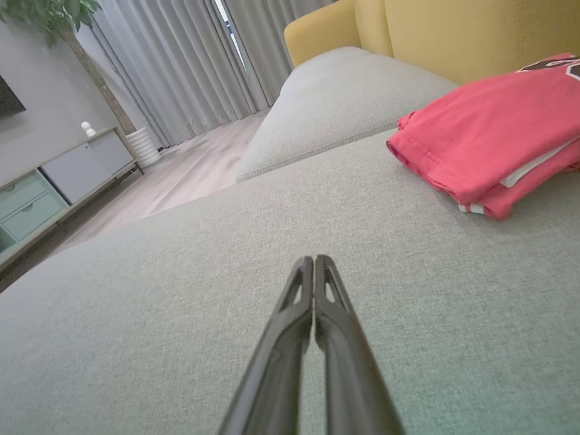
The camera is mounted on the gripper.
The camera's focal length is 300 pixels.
Query: Say which is nearer to the lens: the point at (510,313) or the point at (30,190).
(A) the point at (30,190) (B) the point at (510,313)
Result: B
Query: Range to the point at (342,215)?
(A) 452 mm (B) 270 mm (C) 757 mm
Result: B
Query: When you look at this picture and think about how far things are from the camera, which would you say is nearer, the point at (148,35) or the point at (440,397)?
(A) the point at (148,35) (B) the point at (440,397)
Result: B
Query: I want the one farther from the camera, the point at (438,52) or the point at (34,288).
(A) the point at (438,52) (B) the point at (34,288)
Result: A
Query: What's the as-the-crow-flies distance from the point at (510,313) to the point at (34,288)?
(A) 1260 mm (B) 574 mm
Result: B
